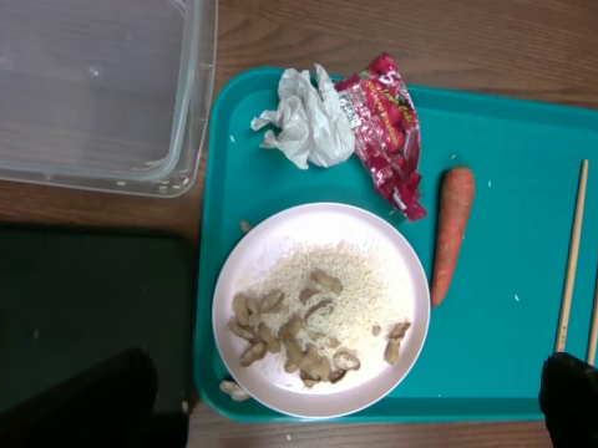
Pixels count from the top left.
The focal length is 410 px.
<question>Side offset from my fingertips to the teal tray at (525, 141)? Give it in cm. A rough figure will do.</question>
<answer>right by 17 centimetres</answer>
<question>Camera distance of the teal tray at (525, 141)? Give it in cm. A rough figure will do.</question>
<answer>40 centimetres</answer>
